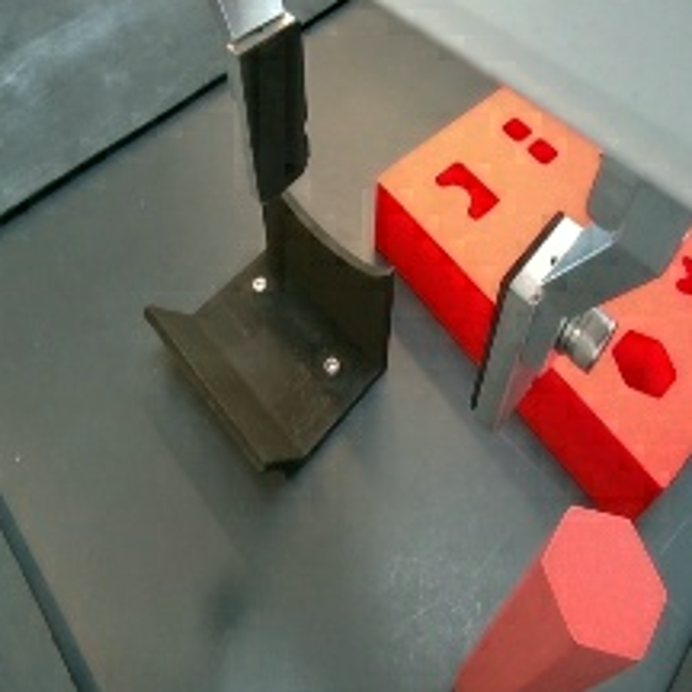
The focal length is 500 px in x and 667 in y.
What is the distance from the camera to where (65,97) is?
1.411ft

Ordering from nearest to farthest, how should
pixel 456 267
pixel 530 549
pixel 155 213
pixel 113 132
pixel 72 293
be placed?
pixel 530 549 < pixel 456 267 < pixel 72 293 < pixel 155 213 < pixel 113 132

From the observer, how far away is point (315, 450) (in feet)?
1.035

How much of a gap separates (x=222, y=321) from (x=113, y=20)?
252 millimetres

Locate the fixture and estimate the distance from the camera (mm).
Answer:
(273, 360), 340 mm

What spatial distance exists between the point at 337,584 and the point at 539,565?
16.3 centimetres

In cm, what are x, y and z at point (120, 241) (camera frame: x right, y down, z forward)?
(-18.0, -6.2, 40.1)

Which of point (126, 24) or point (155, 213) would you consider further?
point (126, 24)

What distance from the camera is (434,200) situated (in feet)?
1.132

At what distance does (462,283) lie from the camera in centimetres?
32.1

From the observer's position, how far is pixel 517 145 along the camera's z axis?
1.217ft

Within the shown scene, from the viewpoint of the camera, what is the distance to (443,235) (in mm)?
330

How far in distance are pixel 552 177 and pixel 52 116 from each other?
1.325 ft

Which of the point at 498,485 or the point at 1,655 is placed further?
the point at 498,485

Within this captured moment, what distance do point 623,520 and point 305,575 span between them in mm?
185

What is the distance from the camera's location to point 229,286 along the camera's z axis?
0.369m

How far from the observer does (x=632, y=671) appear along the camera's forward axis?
0.843 feet

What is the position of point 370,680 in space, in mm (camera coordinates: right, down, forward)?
(13, 132, 257)
